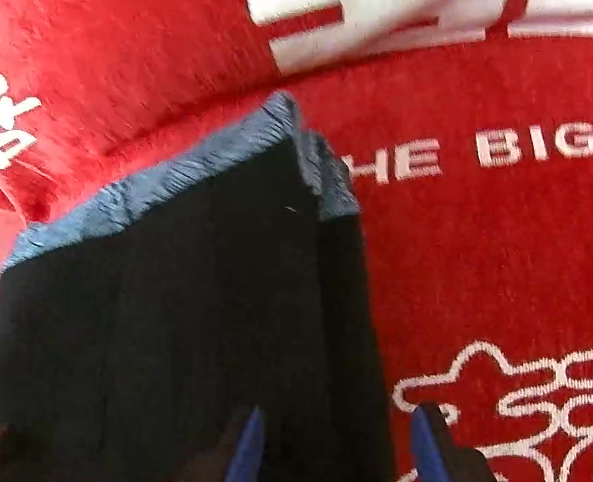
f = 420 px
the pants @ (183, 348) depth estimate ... 162 mm
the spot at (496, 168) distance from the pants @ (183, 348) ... 197 mm
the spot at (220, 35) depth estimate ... 249 mm
